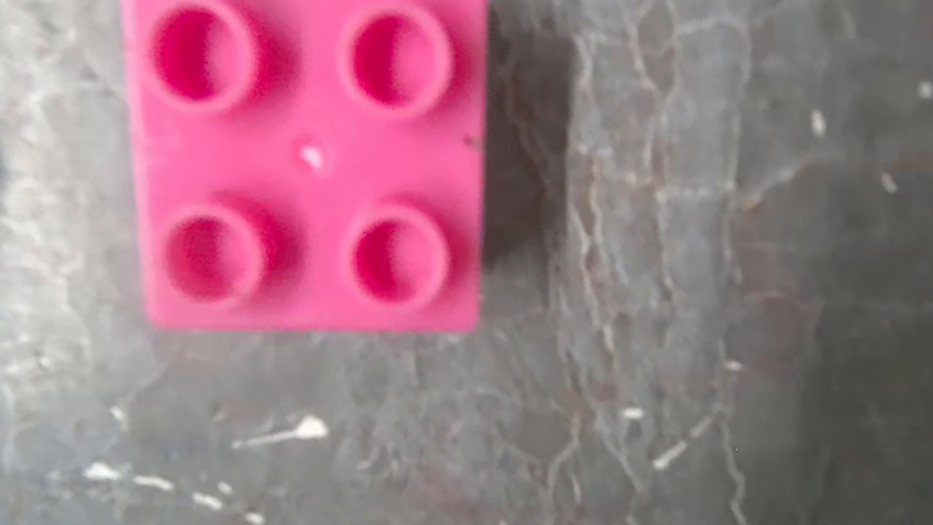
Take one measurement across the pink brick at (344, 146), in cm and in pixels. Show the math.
Physical size: about 3.1 cm
Edge pixels: (132, 141), (483, 150)
Size in the image = sqrt((483 - 132)^2 + (150 - 141)^2) = 351 px
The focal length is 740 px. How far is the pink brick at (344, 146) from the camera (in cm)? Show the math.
Depth = focal length * physical size / size in the image = 740 * 3.1 / 351 = 6.5 cm
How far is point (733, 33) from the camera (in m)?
0.086
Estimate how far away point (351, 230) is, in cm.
6.6
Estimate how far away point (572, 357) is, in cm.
9.3
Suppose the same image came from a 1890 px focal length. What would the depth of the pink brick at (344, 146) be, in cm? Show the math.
Depth = focal length * physical size / size in the image = 1890 * 3.1 / 351 = 16.7 cm
